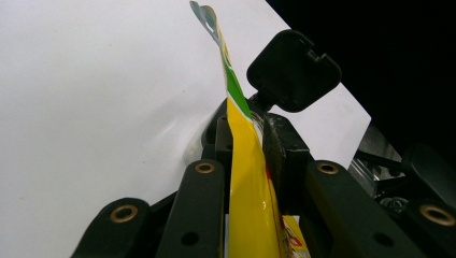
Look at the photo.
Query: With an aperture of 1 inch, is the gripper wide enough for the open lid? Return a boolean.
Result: false
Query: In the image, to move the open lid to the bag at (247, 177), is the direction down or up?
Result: down
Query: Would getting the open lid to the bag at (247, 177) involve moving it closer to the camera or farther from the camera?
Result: closer
